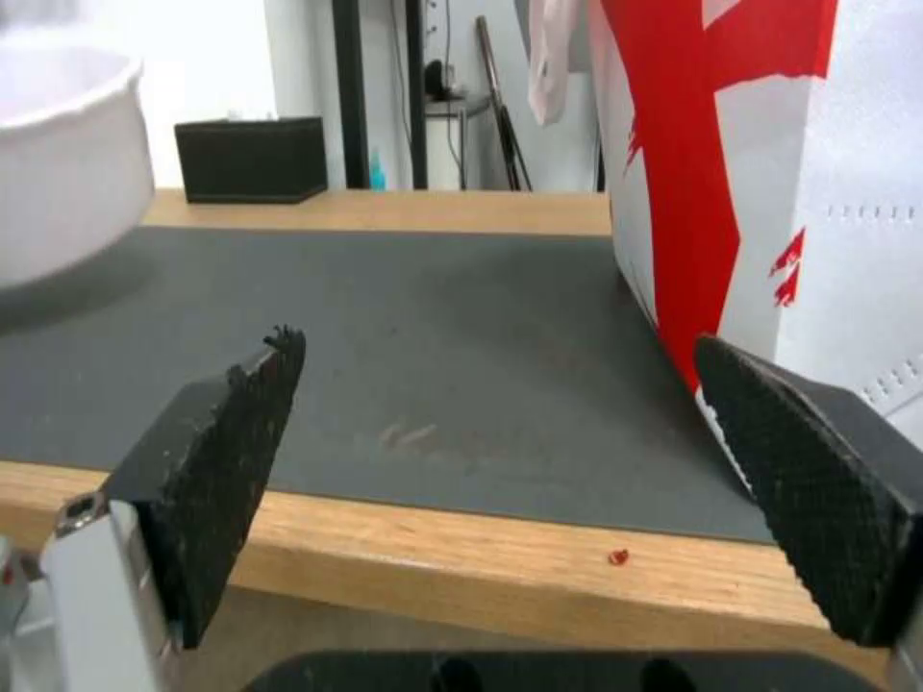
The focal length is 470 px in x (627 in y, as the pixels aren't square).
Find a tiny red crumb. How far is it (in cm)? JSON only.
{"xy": [619, 556], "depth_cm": 20.4}
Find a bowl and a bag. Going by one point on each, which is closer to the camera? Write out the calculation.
Bowl: at (68, 163), depth ≈ 35.7 cm
Bag: at (770, 173), depth ≈ 18.7 cm
Compare the depths: 18.7 < 35.7
Answer: bag
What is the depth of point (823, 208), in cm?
18.2
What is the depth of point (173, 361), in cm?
33.1
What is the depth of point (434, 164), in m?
1.878
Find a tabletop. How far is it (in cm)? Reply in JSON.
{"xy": [461, 547], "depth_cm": 20.8}
